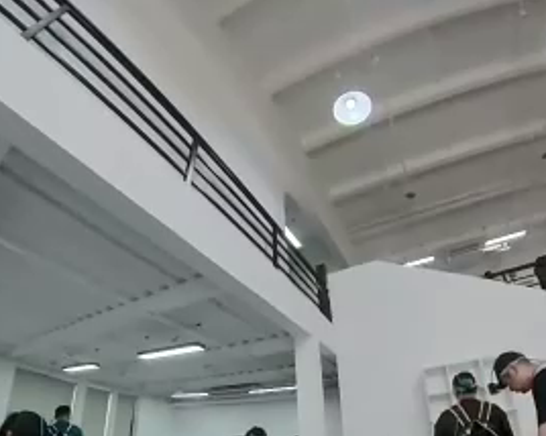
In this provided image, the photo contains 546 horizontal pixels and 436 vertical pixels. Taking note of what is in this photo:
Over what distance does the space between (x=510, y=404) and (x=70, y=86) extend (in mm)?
4955

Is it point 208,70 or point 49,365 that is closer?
point 208,70

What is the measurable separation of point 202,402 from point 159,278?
5.992m

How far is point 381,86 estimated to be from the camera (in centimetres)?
563.1

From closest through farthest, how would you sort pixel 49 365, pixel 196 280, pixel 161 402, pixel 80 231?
pixel 80 231
pixel 196 280
pixel 49 365
pixel 161 402

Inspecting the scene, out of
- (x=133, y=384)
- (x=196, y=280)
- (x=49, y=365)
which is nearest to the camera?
(x=196, y=280)

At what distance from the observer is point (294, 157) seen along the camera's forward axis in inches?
227.77

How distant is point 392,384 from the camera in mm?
3452

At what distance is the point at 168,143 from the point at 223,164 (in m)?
0.786

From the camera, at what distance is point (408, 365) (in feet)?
11.509

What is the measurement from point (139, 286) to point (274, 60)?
4.234 meters

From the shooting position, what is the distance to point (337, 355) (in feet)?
13.426

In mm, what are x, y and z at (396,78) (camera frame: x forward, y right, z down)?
(5503, 2247, -2613)

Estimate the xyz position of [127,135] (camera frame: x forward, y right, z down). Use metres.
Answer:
(1.914, -0.936, -0.571)

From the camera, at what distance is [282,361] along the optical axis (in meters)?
5.375

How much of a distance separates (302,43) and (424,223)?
18.242 feet

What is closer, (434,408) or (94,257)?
(94,257)

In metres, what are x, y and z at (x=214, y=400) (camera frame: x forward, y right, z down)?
(6.875, -1.471, 4.666)

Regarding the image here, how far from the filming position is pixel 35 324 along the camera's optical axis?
11.960ft

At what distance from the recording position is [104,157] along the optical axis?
1.645m

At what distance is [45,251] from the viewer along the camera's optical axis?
2.428 m

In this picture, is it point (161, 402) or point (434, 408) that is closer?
point (434, 408)

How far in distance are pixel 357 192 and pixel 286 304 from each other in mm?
4752
